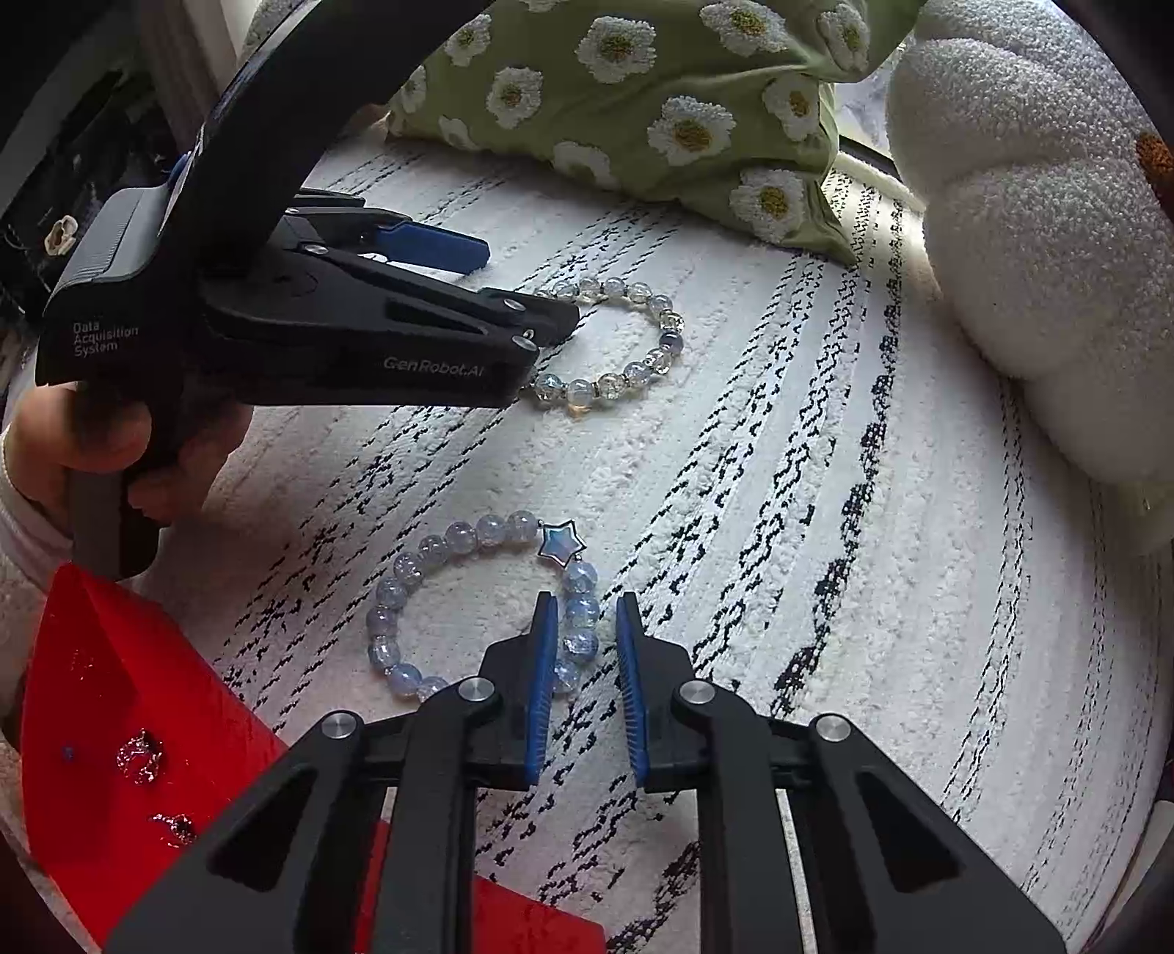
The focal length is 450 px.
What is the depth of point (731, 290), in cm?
19.5
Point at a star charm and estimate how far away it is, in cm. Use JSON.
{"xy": [560, 541], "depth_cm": 13.6}
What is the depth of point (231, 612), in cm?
12.8
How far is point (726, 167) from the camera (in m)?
0.195
